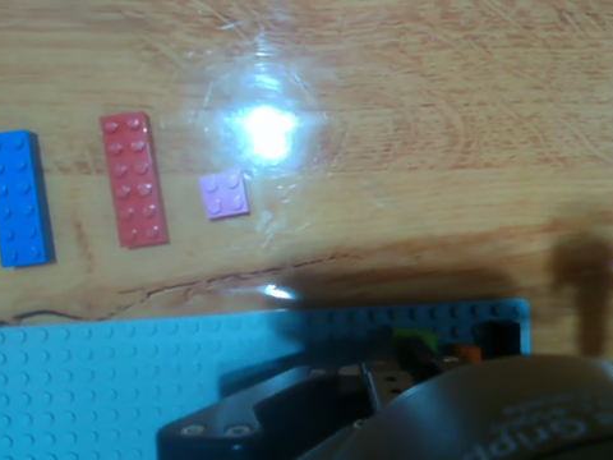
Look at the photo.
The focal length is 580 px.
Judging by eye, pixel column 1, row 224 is 8 in from the camera.
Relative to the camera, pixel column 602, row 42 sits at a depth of 9 in.
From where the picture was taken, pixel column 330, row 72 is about 9 in away.
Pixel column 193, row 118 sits 9 in from the camera.
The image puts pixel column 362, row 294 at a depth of 9 in.
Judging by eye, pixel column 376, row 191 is 9 in from the camera.
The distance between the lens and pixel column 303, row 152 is 9 in.
